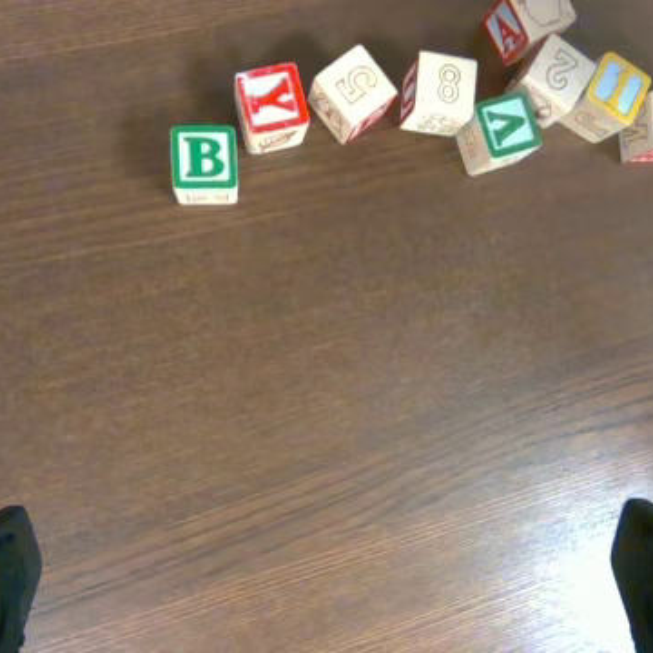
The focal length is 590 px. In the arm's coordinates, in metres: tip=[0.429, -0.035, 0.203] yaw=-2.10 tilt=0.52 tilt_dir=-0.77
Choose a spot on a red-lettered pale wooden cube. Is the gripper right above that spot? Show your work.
Red-lettered pale wooden cube: at (269, 91)
Where the gripper would land: (272, 413)
Error right in the picture: about -0.006 m
Error up in the picture: about 0.154 m
Picture right, in the arm's axes = (cos(yaw), sin(yaw)) = (cos(-2.10), sin(-2.10)) = (-0.505, -0.863)
Picture up, in the arm's axes = (-sin(yaw), cos(yaw)) = (0.863, -0.505)
Move = error right * picture right + error up * picture up = -0.006 * (-0.505, -0.863) + 0.154 * (0.863, -0.505) = (0.136, -0.073) m
Target = tip + move = (0.429, -0.035) + (0.136, -0.073) = (0.565, -0.108) m
Length of the move = sqrt(0.136^2 + (-0.073)^2) = 0.154 m
Lined up (within 0.02 m)? 0.154 >= 0.02, so no
